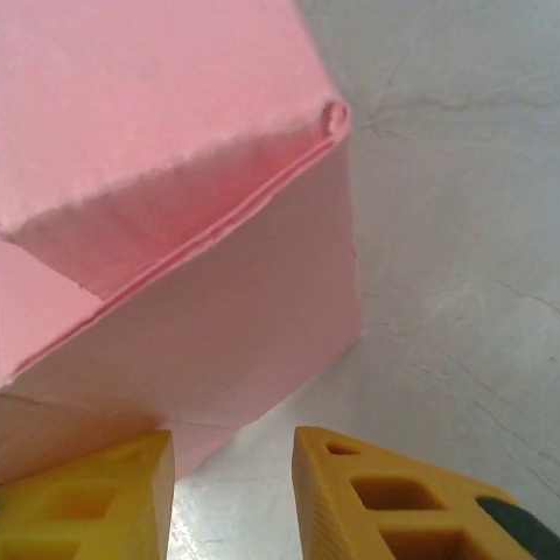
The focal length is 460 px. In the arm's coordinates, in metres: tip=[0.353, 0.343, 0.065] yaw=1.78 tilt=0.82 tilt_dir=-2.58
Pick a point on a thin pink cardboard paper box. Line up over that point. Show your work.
Thin pink cardboard paper box: at (168, 168)
Spot straight below the gripper: (289, 444)
Gap right in the image ≈ 0.008 m (as if seen from straight overhead; perspective puts the point's pixel left of the landing spot)
Gap up in the image ≈ 0.038 m
Image right, in the arm's axes = (cos(yaw), sin(yaw)) = (cos(1.78), sin(1.78)) = (-0.208, 0.978)
Image up, in the arm's axes = (-sin(yaw), cos(yaw)) = (-0.978, -0.208)
Move = gap right × image right + gap up × image up = 0.008 × (-0.208, 0.978) + 0.038 × (-0.978, -0.208) = (-0.039, 0.000) m
Goal = tip + move = (0.353, 0.343) + (-0.039, 0.000) = (0.314, 0.343) m
Length of the move = √((-0.039)² + 0.000²) = 0.039 m
Already lined up (within 0.02 m)? 0.039 ≥ 0.02, so no
